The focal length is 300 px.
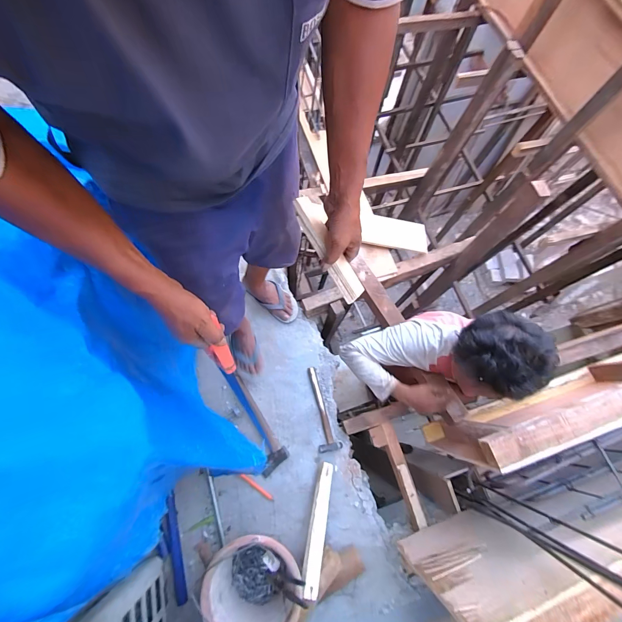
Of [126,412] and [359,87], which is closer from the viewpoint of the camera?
[359,87]

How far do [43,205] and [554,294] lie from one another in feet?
9.662

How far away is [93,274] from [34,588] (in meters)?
0.455

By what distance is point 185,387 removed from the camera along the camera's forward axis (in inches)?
35.83

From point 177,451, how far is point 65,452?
0.567ft

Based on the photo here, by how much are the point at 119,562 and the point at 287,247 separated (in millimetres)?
754

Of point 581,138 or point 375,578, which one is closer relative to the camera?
point 375,578

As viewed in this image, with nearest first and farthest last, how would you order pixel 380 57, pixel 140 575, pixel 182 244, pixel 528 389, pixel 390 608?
pixel 380 57, pixel 182 244, pixel 528 389, pixel 140 575, pixel 390 608

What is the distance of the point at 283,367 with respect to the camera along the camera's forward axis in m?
1.119

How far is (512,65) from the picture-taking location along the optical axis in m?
0.871

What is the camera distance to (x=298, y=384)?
1.100 m

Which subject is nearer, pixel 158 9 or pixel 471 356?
pixel 158 9

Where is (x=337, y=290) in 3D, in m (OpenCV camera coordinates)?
(0.103, -0.078, 1.170)

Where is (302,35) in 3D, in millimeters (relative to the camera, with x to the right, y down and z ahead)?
(-7, -238, 260)

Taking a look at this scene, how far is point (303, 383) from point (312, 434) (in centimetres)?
17.7

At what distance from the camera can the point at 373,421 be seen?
3.349ft

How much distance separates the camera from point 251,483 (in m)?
0.982

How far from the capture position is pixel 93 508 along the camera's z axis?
1.459ft

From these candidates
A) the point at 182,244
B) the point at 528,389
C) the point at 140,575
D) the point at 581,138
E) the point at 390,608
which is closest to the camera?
the point at 182,244

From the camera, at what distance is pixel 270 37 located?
25.2 centimetres

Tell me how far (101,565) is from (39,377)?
326 millimetres

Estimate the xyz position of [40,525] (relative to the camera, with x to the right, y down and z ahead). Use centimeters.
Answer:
(-36.8, 29.2, 41.0)

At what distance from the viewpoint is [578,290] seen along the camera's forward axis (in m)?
2.225
